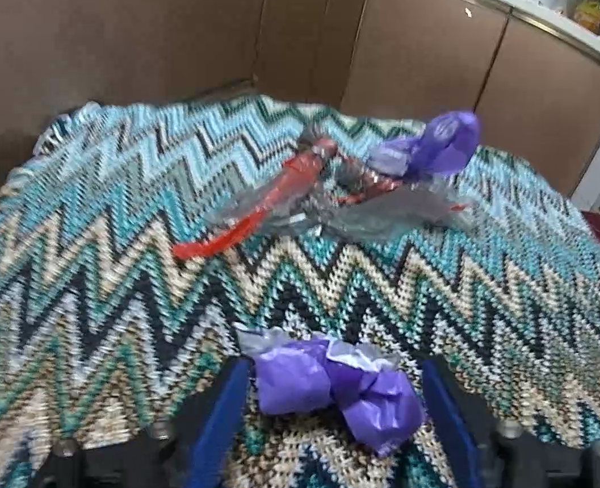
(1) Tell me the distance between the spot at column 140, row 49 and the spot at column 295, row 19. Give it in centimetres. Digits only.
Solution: 42.2
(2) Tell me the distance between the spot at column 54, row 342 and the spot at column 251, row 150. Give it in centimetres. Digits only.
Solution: 21.7
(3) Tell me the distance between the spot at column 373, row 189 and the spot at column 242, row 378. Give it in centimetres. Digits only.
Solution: 18.0
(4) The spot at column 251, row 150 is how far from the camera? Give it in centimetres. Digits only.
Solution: 29.4
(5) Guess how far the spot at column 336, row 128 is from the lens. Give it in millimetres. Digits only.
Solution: 353
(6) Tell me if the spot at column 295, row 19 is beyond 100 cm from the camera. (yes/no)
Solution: no
